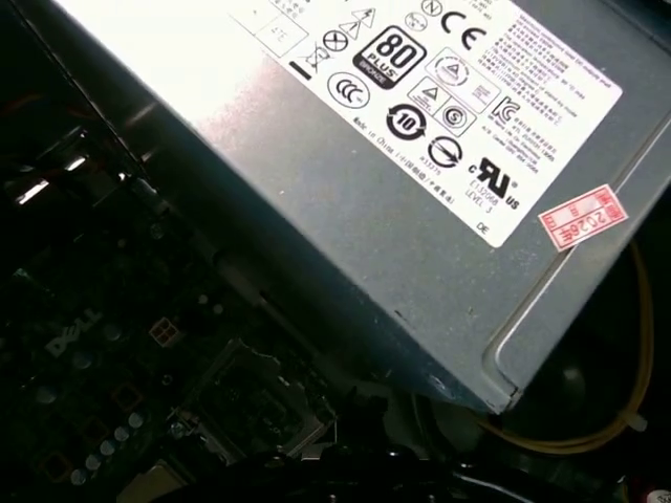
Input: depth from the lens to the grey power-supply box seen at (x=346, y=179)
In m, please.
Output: 0.067 m.
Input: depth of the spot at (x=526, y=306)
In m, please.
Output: 0.064 m.
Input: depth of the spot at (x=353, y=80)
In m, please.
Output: 0.071 m.
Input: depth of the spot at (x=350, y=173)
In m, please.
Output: 0.067 m.
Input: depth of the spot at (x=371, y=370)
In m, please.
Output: 0.137 m.
